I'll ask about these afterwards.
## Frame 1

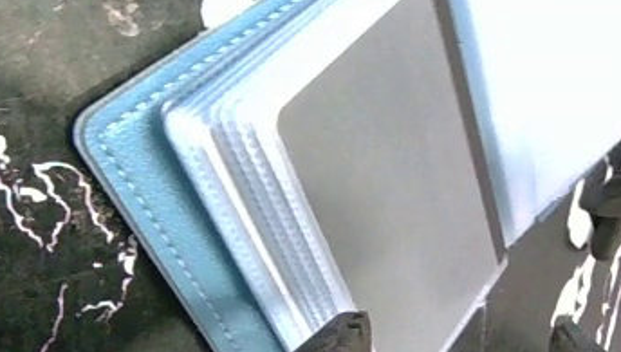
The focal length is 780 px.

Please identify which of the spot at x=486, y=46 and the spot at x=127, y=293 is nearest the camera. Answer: The spot at x=127, y=293
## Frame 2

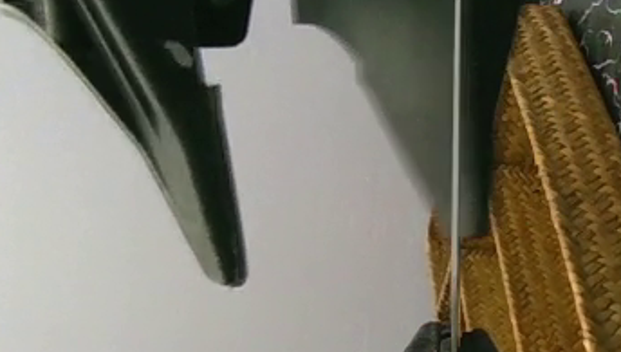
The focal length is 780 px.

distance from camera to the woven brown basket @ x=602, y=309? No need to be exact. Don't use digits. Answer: Three hundred thirty-three millimetres
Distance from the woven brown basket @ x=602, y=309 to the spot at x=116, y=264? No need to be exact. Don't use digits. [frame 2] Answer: Five hundred forty millimetres
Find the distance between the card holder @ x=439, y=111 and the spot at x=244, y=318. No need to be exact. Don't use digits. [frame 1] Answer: Sixty millimetres
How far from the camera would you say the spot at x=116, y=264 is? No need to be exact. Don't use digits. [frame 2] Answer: Seven hundred seventy-six millimetres
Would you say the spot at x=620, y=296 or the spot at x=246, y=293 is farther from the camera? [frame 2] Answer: The spot at x=246, y=293
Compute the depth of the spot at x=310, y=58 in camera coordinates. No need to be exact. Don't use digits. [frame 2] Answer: Seven hundred sixty-one millimetres
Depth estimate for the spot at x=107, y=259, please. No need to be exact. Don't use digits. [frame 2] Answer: Seven hundred seventy-six millimetres
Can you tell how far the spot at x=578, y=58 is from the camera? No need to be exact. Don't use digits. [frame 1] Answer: Two hundred one millimetres
